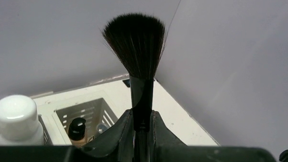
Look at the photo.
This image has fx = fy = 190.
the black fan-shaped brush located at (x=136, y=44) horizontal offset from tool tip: left 0.1 inches
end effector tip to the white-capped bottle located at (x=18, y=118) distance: 4.8 inches
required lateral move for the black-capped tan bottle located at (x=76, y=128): left
